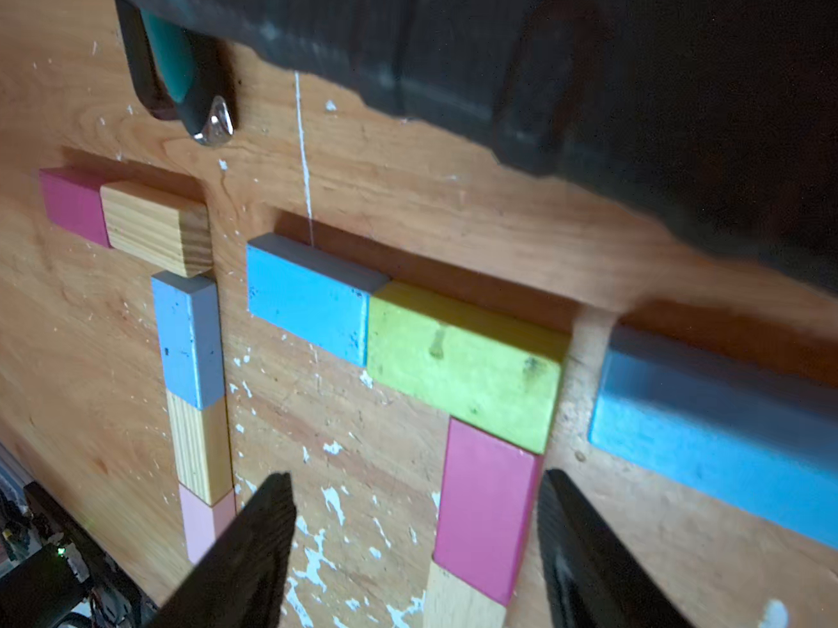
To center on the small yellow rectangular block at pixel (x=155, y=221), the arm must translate left.
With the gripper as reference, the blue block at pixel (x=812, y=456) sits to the right.
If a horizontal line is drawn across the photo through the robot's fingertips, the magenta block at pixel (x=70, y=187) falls above it.
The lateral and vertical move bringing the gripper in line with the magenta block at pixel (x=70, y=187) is 18.4cm left and 1.6cm up.
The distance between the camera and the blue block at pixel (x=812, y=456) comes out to 9.2cm.
